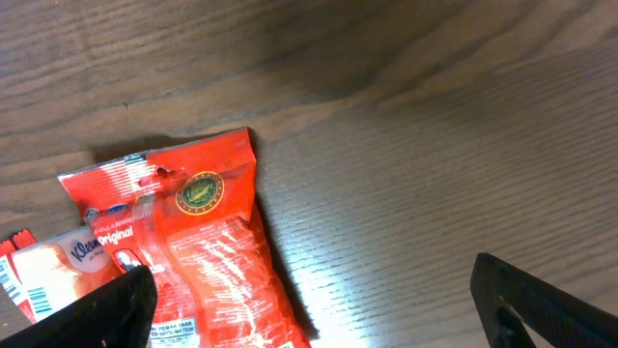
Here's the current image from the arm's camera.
Seen from the wrist camera, if the arm fetches the printed barcode seen at 40,301 and brings it back to the gripper's starting point, is the trip out a move to the left?
a. no
b. yes
b
If someone blew on the printed barcode seen at 40,301 from the side facing away from the middle of the photo, which way would it drift in the image, right or left?
a. left
b. right
b
Which side of the photo is the red bag seen at 164,199 on, right or left?
a. right
b. left
b
